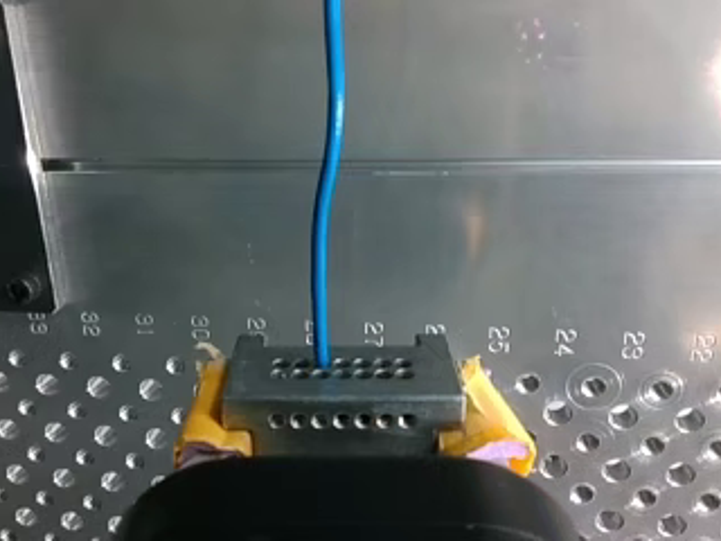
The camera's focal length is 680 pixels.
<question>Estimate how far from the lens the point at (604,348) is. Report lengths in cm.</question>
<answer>~21.5 centimeters</answer>
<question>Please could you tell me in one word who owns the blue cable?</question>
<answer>Unknown</answer>
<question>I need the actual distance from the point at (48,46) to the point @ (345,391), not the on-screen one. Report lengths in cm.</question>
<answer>~15.9 centimeters</answer>
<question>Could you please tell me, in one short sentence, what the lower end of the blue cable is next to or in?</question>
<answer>The lower end of the blue cable is at one of the holes in the grey block.</answer>
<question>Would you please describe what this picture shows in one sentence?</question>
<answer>A blue cable runs down to a grey block with rows of holes, which has yellow tape on both sides and sits over a metal surface with numbered holes.</answer>
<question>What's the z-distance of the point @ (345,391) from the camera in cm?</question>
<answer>~11.3 centimeters</answer>
